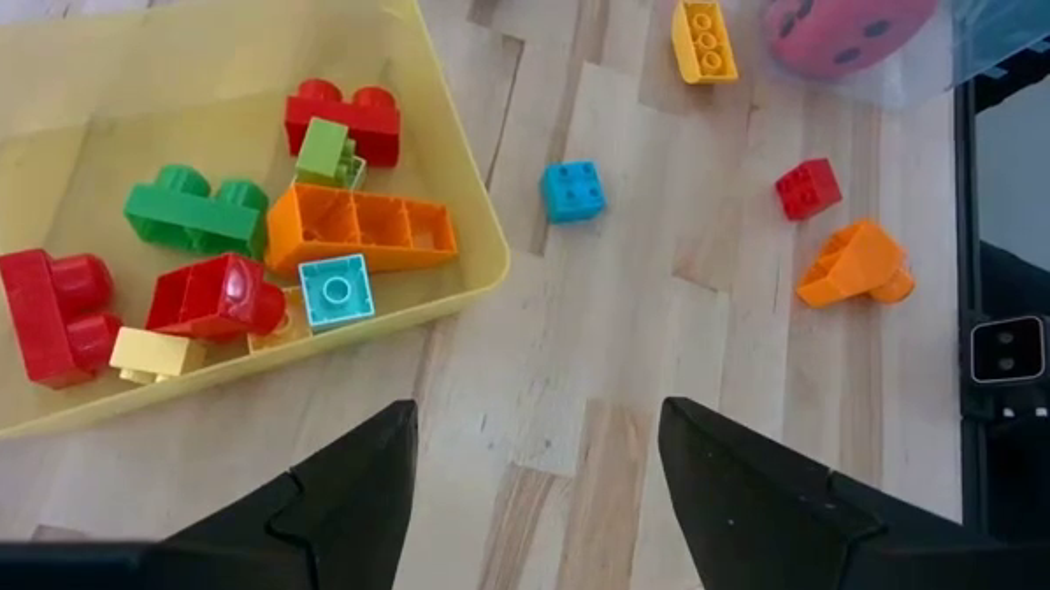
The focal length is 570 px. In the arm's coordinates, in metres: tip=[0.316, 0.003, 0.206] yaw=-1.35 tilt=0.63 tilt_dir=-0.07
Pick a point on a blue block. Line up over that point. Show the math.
Blue block: pixel (571, 192)
Spot straight below the gripper: (432, 451)
Offset right in the image ≈ 0.081 m
Offset up in the image ≈ 0.157 m
Image right, in the arm's axes = (cos(yaw), sin(yaw)) = (cos(-1.35), sin(-1.35)) = (0.219, -0.976)
Image up, in the arm's axes = (-sin(yaw), cos(yaw)) = (0.976, 0.219)
Move = offset right × image right + offset up × image up = 0.081 × (0.219, -0.976) + 0.157 × (0.976, 0.219) = (0.171, -0.045) m
New position = tip + move = (0.316, 0.003) + (0.171, -0.045) = (0.487, -0.042) m
Length of the move = √(0.171² + (-0.045)²) = 0.177 m
Lined up already (within 0.02 m)? 0.177 ≥ 0.02, so no
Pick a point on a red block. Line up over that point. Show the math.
Red block: pixel (57, 288)
Spot straight below the gripper: (432, 451)
Offset right in the image ≈ -0.189 m
Offset up in the image ≈ 0.076 m
Image right, in the arm's axes = (cos(yaw), sin(yaw)) = (cos(-1.35), sin(-1.35)) = (0.219, -0.976)
Image up, in the arm's axes = (-sin(yaw), cos(yaw)) = (0.976, 0.219)
Move = offset right × image right + offset up × image up = -0.189 × (0.219, -0.976) + 0.076 × (0.976, 0.219) = (0.033, 0.201) m
New position = tip + move = (0.316, 0.003) + (0.033, 0.201) = (0.349, 0.204) m
Length of the move = √(0.033² + 0.201²) = 0.204 m
Lined up already (within 0.02 m)? 0.204 ≥ 0.02, so no
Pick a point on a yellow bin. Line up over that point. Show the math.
Yellow bin: pixel (72, 102)
Spot straight below the gripper: (432, 451)
Offset right in the image ≈ -0.209 m
Offset up in the image ≈ 0.190 m
Image right, in the arm's axes = (cos(yaw), sin(yaw)) = (cos(-1.35), sin(-1.35)) = (0.219, -0.976)
Image up, in the arm's axes = (-sin(yaw), cos(yaw)) = (0.976, 0.219)
Move = offset right × image right + offset up × image up = -0.209 × (0.219, -0.976) + 0.190 × (0.976, 0.219) = (0.140, 0.246) m
New position = tip + move = (0.316, 0.003) + (0.140, 0.246) = (0.456, 0.249) m
Length of the move = √(0.140² + 0.246²) = 0.283 m
Lined up already (within 0.02 m)? 0.283 ≥ 0.02, so no
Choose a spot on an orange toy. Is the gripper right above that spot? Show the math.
Orange toy: pixel (857, 269)
Spot straight below the gripper: (432, 451)
Offset right in the image ≈ 0.276 m
Offset up in the image ≈ 0.116 m
Image right, in the arm's axes = (cos(yaw), sin(yaw)) = (cos(-1.35), sin(-1.35)) = (0.219, -0.976)
Image up, in the arm's axes = (-sin(yaw), cos(yaw)) = (0.976, 0.219)
Move = offset right × image right + offset up × image up = 0.276 × (0.219, -0.976) + 0.116 × (0.976, 0.219) = (0.174, -0.244) m
New position = tip + move = (0.316, 0.003) + (0.174, -0.244) = (0.490, -0.241) m
Length of the move = √(0.174² + (-0.244)²) = 0.300 m
Lined up (within 0.02 m)? 0.300 ≥ 0.02, so no
